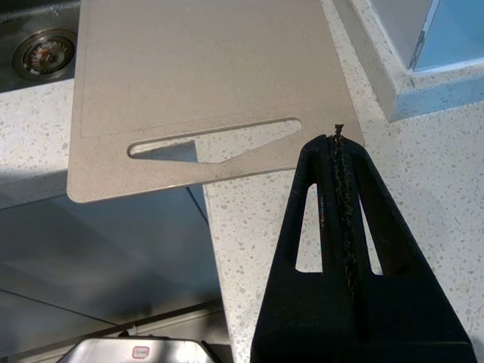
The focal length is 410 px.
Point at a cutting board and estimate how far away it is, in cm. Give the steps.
Position in the image: (207, 54)
Opposite edges: (76, 69), (341, 69)
Size in pixels = 341 - 76 = 265 px
True size: about 25.5 cm
Depth = focal length * true size / size in pixels = 410 * 25.5 / 265 = 39.5 cm
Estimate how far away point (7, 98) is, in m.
0.38
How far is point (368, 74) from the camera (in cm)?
37.5
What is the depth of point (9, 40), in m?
0.73
